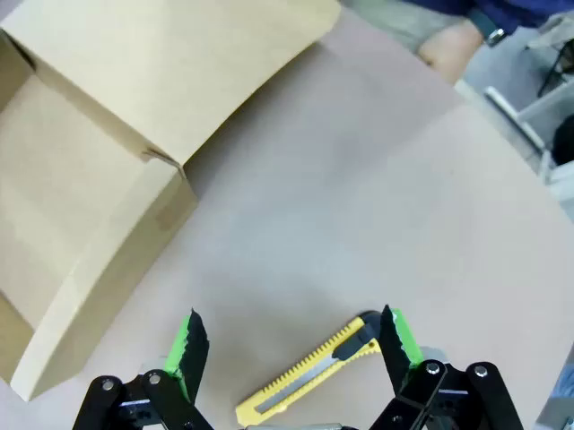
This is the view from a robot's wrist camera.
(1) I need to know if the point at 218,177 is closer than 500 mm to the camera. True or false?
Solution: True
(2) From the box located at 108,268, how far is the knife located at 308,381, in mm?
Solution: I'd say 173 mm.
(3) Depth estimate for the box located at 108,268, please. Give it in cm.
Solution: Depth: 15.7 cm.
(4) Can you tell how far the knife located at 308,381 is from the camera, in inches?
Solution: Close to 9.4 in.
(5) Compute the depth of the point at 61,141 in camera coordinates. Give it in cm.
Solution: Estimated at 24.0 cm.
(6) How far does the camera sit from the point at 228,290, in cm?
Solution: Estimated at 24.5 cm.
